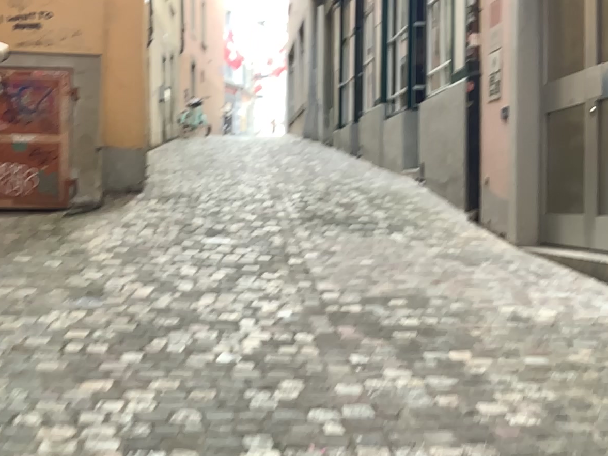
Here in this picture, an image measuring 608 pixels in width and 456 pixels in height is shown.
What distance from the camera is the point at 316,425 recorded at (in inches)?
96.6

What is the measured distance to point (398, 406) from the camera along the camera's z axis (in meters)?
2.65

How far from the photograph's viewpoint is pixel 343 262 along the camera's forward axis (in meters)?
4.84

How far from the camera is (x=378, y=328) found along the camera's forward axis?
3.56 meters

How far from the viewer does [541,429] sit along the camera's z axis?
8.10 feet

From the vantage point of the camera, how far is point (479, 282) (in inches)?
177

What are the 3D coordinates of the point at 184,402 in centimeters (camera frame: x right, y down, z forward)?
(-37, 54, 259)

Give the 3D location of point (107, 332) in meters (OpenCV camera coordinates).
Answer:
(-0.80, 0.42, 3.33)

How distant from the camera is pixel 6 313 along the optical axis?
354 cm

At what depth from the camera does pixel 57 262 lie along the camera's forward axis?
466 cm

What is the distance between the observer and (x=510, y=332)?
3.50 m

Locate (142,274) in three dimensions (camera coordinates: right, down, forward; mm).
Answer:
(-873, 252, 4448)
